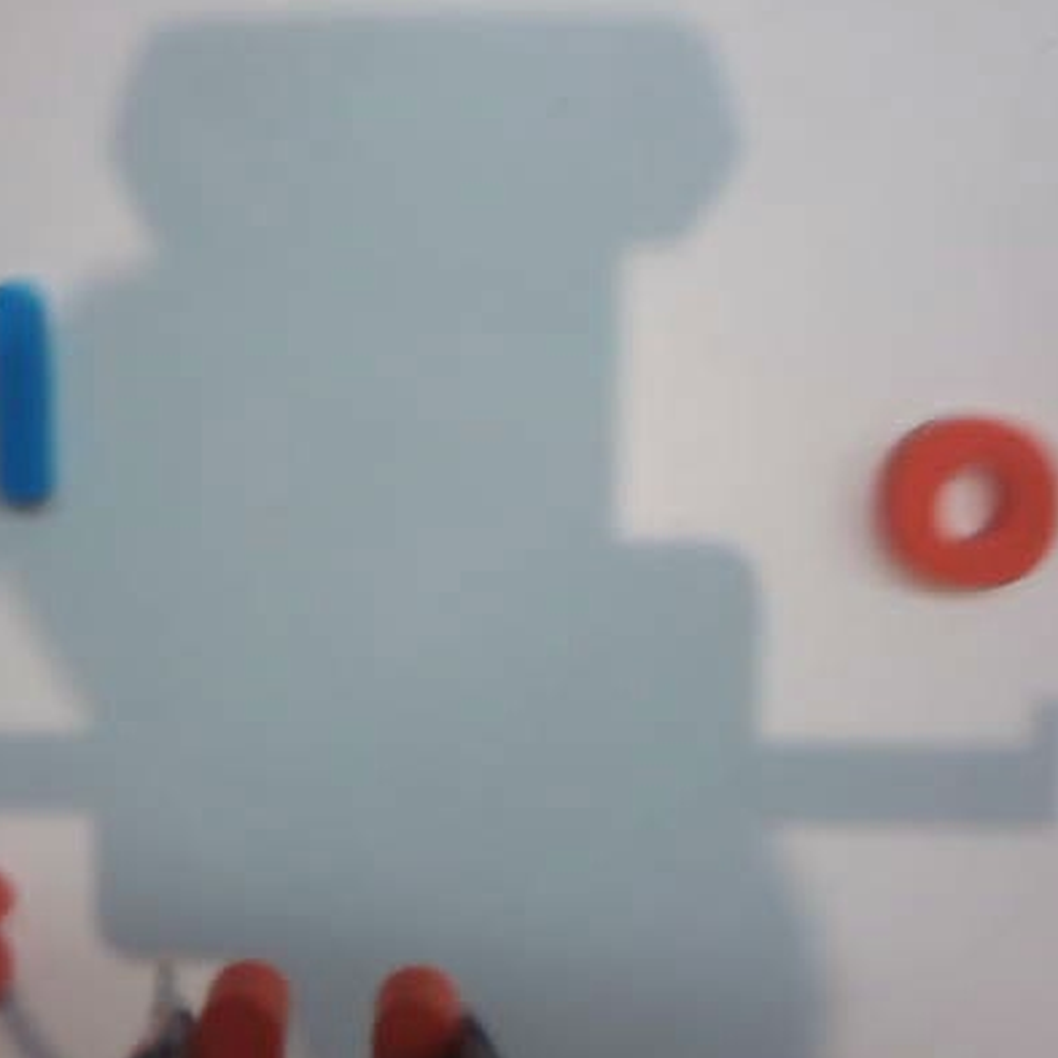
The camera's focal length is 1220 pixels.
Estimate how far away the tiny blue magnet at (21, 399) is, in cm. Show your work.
Real span ≈ 3.1 cm
Opposite edges: (17, 281), (25, 504)
Apparent span = √((25 − 17)² + (504 − 281)²) = 223 px
Distance = focal length × real span / apparent span = 1220 × 3.1 / 223 = 17.0 cm
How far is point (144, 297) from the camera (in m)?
0.175
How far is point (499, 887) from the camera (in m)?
0.184
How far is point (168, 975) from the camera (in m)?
0.187
